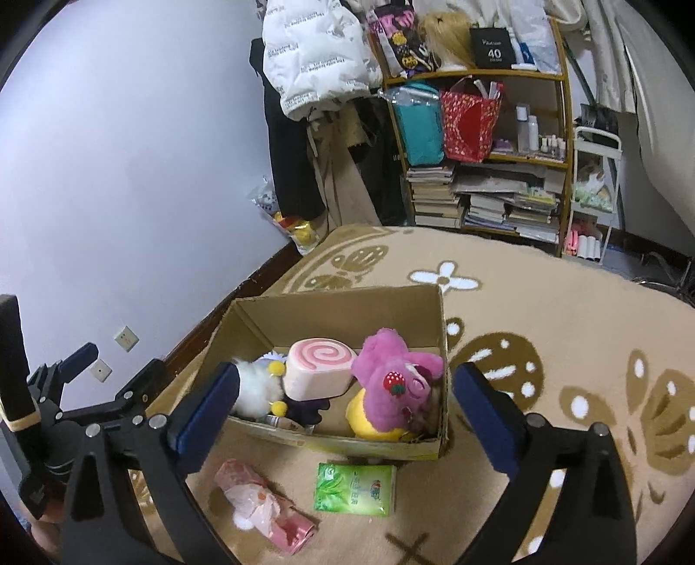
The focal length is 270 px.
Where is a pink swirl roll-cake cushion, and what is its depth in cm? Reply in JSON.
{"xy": [320, 367], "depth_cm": 26.0}
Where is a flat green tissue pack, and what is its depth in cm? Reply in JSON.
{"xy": [355, 489], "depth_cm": 19.7}
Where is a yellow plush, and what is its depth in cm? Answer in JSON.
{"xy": [369, 417], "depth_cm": 19.4}
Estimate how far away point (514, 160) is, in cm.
74.8
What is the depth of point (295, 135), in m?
0.897
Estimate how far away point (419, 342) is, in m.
0.311
